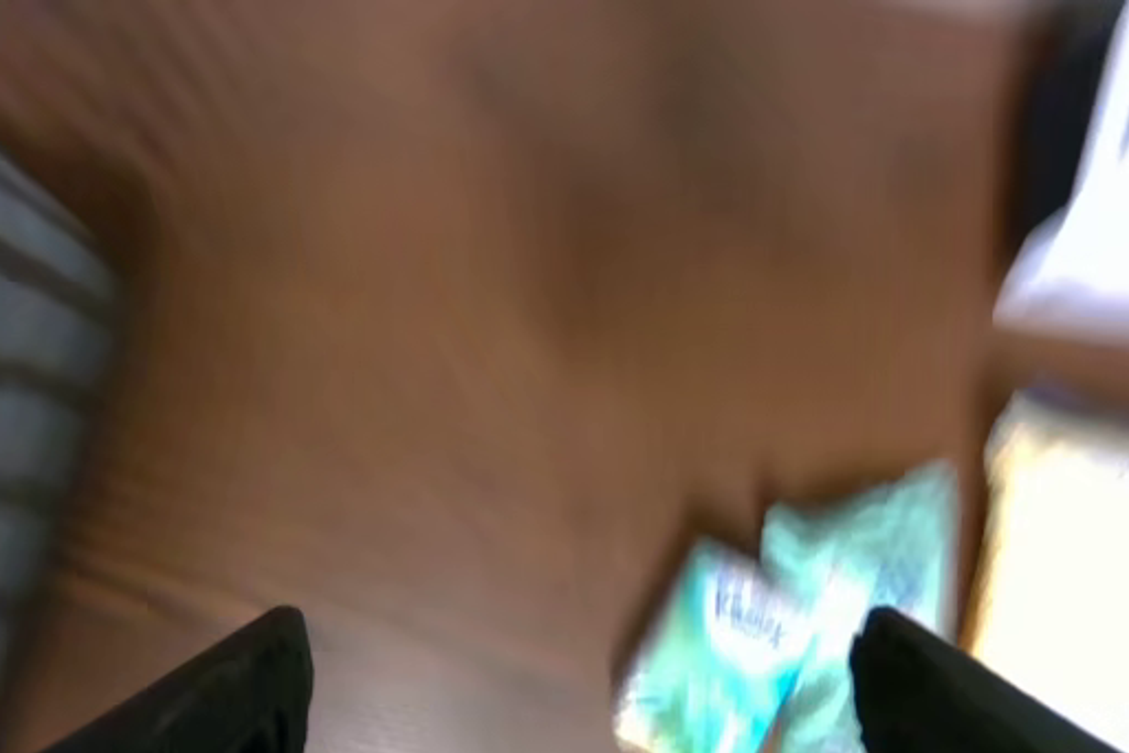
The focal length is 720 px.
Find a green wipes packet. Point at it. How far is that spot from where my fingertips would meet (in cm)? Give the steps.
Where the fingertips would meet: pixel (568, 651), depth ~ 9.5 cm
Green wipes packet: pixel (709, 683), depth ~ 25.4 cm
Ahead = object depth - fingertip depth = 25.4 - 9.5 = 15.9 cm
Right of the fingertips ~ 4.9 cm
Down from the fingertips ~ 6.8 cm
Straight-line distance = sqrt(ahead**2 + right**2 + down**2) = sqrt(15.9**2 + 4.9**2 + 6.8**2) = 18.0 cm
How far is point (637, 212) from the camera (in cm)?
30.7
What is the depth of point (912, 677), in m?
0.078
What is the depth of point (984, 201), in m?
0.314
